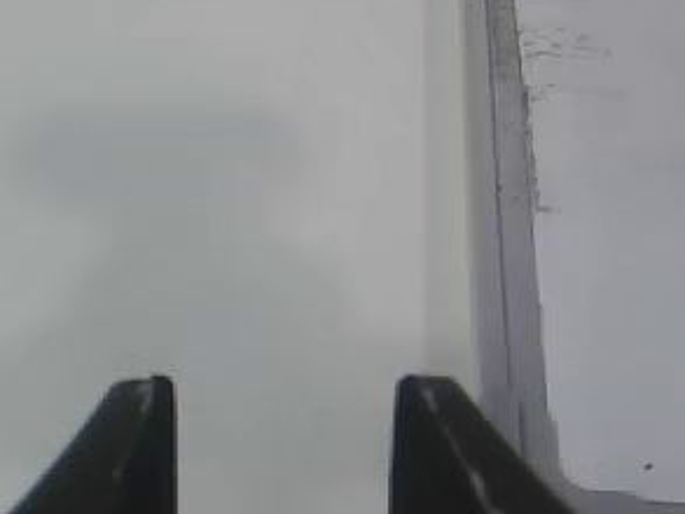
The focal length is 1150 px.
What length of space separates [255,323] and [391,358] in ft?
0.145

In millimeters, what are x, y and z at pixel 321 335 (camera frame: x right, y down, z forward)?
(-7, 24, 365)

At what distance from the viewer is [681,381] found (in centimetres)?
35.6

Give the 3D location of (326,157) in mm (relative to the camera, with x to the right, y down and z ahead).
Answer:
(-6, -35, 405)

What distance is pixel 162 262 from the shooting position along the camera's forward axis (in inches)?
14.92

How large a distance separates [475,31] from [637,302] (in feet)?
0.419

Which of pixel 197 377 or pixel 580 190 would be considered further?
pixel 580 190

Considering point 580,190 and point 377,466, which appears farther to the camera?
point 580,190

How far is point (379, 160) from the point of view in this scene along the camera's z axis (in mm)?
405

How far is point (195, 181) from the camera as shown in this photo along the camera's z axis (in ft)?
1.307

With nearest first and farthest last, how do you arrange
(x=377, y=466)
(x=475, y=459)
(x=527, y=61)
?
(x=475, y=459) < (x=377, y=466) < (x=527, y=61)

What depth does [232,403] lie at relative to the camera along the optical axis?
35.1 centimetres

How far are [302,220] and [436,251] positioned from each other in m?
0.046

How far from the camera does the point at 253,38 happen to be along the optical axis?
17.23 inches

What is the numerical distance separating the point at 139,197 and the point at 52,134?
1.76 inches

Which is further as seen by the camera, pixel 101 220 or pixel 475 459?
pixel 101 220

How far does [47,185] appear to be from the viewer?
396 millimetres

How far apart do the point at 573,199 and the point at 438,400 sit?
29.1 centimetres

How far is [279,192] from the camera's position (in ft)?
1.301

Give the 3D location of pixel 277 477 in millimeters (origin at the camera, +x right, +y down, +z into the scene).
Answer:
(-19, 63, 339)

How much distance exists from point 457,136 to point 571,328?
8.5 centimetres

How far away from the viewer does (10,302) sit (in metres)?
0.369

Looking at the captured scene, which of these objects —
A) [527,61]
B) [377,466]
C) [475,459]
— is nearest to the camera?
[475,459]
